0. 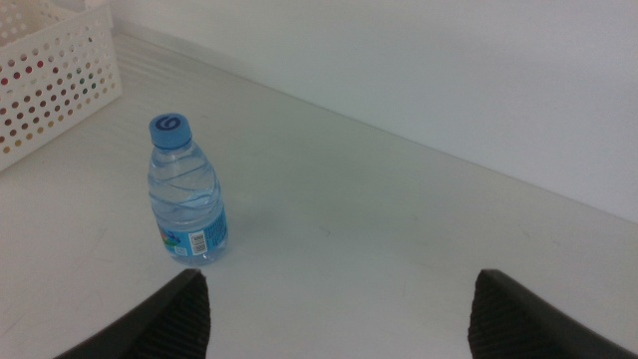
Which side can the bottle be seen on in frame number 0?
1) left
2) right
1
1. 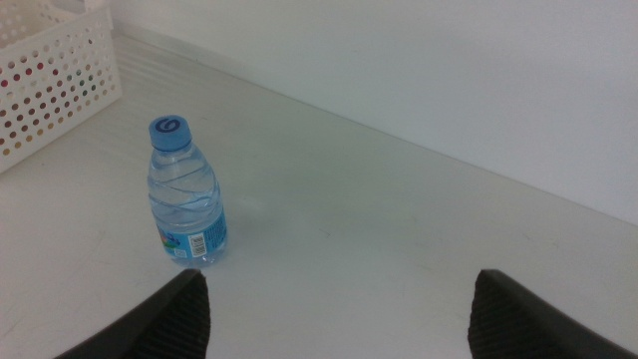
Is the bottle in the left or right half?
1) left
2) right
1
